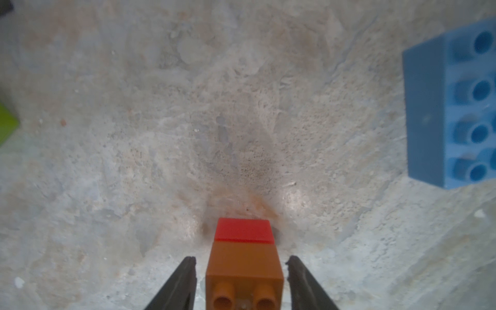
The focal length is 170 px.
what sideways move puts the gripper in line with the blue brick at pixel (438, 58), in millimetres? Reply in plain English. The sideways correction needed to align the end effector with the blue brick at pixel (438, 58) is 84mm right.
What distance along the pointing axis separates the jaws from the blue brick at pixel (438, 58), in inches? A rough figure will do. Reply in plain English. In the gripper's forward direction, the gap from the tips to the blue brick at pixel (438, 58) measures 1in.
